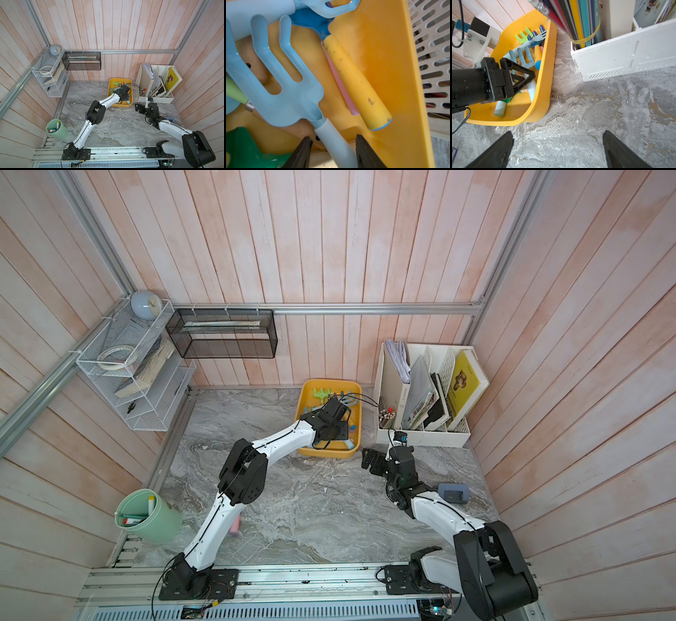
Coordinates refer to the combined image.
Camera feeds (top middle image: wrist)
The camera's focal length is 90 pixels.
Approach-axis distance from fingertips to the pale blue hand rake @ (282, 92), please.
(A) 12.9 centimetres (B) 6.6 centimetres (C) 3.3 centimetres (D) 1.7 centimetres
D
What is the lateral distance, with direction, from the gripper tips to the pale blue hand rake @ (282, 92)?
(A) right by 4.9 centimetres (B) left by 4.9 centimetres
B
